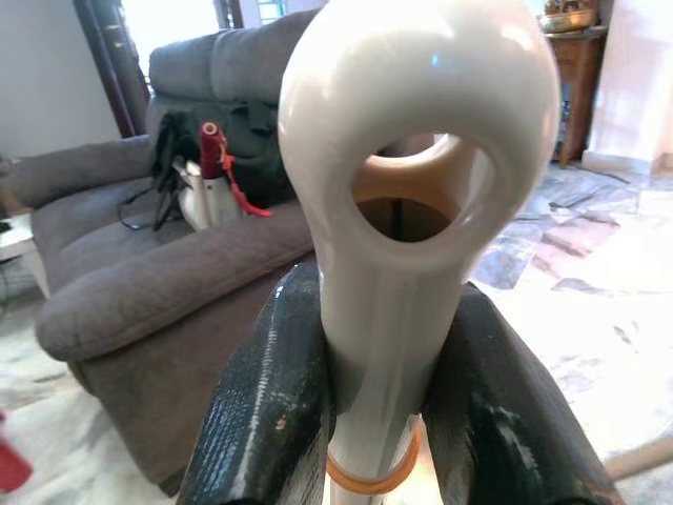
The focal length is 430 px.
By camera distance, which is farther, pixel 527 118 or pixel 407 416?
pixel 407 416

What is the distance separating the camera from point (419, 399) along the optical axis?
0.252 feet

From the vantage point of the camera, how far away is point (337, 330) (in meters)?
0.066

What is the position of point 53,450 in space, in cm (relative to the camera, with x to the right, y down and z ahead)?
(-69.4, 49.0, 103.8)

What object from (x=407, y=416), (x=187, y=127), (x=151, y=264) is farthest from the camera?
(x=187, y=127)

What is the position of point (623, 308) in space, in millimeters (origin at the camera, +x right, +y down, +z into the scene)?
(820, 171, 1225)

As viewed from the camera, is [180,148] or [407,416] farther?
[180,148]

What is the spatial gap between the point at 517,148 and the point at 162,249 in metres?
0.849

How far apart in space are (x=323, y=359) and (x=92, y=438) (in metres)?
1.251

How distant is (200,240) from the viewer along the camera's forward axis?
0.834m

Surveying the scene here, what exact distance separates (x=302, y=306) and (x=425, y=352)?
22 mm

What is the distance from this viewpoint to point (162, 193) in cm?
106.7

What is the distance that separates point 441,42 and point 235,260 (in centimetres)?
78.6

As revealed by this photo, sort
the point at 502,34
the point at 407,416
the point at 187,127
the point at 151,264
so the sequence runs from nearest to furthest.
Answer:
the point at 502,34
the point at 407,416
the point at 151,264
the point at 187,127

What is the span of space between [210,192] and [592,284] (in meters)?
1.176

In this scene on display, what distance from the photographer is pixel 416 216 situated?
0.062 metres

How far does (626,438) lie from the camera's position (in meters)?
0.885

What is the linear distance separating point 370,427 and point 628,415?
43.59 inches

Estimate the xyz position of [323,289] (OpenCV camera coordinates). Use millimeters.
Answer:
(-2, 6, 68)

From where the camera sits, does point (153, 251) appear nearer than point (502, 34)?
No

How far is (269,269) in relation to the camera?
2.732 feet

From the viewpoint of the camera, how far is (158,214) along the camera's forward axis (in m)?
1.041

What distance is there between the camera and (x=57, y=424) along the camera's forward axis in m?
1.112
